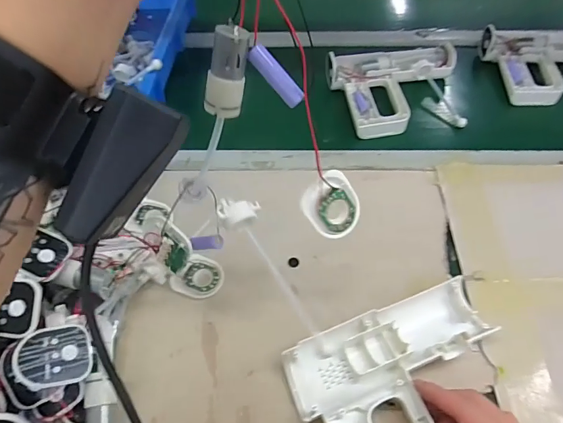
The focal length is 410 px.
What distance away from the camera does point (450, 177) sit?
0.56 meters

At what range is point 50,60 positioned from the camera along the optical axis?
0.15 m

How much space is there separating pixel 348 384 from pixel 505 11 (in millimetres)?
1242

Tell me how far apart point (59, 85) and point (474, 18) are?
130.3cm

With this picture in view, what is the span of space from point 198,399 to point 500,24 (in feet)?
4.39

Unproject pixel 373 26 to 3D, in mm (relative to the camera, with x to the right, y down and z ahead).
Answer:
(263, -527, 1164)

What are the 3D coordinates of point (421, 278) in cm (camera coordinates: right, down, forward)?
(16.2, 7.7, 47.0)

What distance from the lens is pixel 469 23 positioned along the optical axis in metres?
1.18

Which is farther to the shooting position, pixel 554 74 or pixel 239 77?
pixel 554 74

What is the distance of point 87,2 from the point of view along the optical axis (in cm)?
16.0

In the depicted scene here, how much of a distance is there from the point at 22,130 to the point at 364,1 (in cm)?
117.6

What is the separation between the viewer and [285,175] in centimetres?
50.8

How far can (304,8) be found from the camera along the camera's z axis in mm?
1193

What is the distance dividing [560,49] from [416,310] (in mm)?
645

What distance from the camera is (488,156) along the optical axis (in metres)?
0.58

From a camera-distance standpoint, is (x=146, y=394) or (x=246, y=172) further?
(x=246, y=172)

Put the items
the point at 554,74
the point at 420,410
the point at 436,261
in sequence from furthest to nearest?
the point at 554,74
the point at 436,261
the point at 420,410

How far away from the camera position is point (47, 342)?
1.169 feet

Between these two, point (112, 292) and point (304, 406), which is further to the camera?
point (112, 292)

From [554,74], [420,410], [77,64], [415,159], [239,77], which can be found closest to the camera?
[77,64]

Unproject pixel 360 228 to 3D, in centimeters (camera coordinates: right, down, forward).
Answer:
(9.4, 2.1, 49.0)

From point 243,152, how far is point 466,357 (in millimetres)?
388

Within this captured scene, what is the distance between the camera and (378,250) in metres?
0.48
